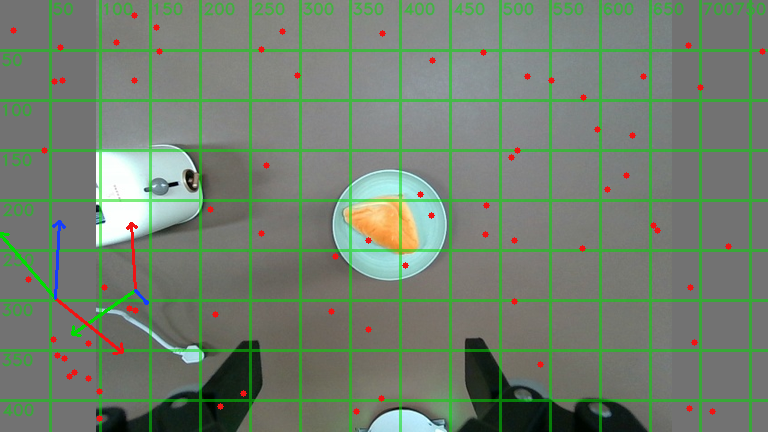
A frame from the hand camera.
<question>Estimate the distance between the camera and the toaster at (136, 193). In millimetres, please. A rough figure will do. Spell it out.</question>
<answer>four hundred sixty-one millimetres</answer>
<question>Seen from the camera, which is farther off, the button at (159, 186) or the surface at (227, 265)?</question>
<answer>the surface at (227, 265)</answer>
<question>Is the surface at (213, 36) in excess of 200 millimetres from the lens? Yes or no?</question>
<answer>yes</answer>
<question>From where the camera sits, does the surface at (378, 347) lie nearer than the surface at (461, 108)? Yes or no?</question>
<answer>no</answer>
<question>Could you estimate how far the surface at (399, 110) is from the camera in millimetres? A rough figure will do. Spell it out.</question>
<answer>five hundred eighty-seven millimetres</answer>
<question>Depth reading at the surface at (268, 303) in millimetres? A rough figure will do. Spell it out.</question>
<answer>six hundred sixty-four millimetres</answer>
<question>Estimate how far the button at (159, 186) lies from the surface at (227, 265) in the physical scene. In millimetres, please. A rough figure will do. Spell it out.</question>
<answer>two hundred twenty-one millimetres</answer>
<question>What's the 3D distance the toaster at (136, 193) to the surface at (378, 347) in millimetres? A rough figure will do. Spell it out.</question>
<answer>four hundred eighty-three millimetres</answer>
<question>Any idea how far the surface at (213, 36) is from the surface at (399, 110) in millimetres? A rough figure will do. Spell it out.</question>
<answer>three hundred twenty-nine millimetres</answer>
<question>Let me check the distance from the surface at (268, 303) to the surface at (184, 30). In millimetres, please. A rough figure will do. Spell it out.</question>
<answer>four hundred ninety-five millimetres</answer>
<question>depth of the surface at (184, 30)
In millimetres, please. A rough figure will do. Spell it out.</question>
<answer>five hundred sixty-three millimetres</answer>
